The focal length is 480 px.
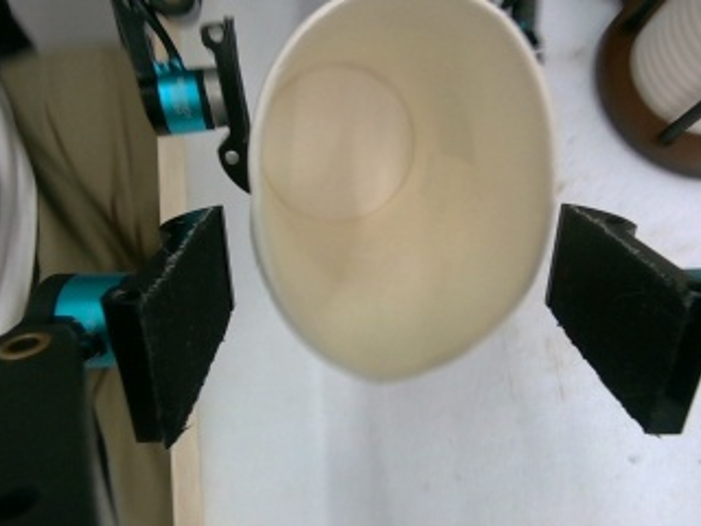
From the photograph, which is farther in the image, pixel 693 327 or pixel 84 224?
pixel 84 224

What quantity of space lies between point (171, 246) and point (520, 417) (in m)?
0.184

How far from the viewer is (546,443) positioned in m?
0.213

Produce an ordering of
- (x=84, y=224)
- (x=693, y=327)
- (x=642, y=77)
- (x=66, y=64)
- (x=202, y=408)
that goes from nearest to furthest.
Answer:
(x=693, y=327) → (x=202, y=408) → (x=642, y=77) → (x=84, y=224) → (x=66, y=64)

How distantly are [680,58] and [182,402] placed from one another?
0.249 m

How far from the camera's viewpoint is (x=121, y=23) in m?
0.109

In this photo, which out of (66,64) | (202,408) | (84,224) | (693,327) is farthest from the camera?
(66,64)

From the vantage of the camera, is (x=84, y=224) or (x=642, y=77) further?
(x=84, y=224)

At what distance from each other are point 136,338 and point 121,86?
1.106 ft

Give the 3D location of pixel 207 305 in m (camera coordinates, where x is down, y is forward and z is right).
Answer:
(0.008, 0.095, -0.029)

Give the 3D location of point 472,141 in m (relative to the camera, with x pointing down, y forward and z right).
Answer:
(-0.033, 0.131, 0.033)

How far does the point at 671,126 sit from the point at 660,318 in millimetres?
195

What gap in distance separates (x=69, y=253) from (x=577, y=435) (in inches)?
11.89

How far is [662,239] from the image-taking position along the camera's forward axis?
0.235 m

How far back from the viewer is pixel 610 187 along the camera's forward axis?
0.786ft

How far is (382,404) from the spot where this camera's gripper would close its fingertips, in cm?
11.7

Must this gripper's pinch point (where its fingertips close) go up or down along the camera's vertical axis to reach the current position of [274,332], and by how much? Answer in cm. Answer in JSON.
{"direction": "down", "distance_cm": 2.5}

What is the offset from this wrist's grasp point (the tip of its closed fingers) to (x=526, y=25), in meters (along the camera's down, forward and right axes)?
(-0.073, 0.019, 0.040)

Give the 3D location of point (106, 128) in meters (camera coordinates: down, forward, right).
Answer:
(-0.095, 0.335, -0.173)

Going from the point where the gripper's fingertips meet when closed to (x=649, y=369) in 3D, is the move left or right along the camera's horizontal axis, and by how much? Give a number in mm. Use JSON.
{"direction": "right", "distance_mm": 40}

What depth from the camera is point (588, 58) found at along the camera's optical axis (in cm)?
25.4

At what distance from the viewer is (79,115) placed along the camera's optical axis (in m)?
0.333

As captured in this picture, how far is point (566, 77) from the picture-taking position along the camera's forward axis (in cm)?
25.2

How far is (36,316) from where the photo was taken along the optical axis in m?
0.080

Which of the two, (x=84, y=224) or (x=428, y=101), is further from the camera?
(x=84, y=224)

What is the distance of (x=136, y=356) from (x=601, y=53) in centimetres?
27.1

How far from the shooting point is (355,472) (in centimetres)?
20.8
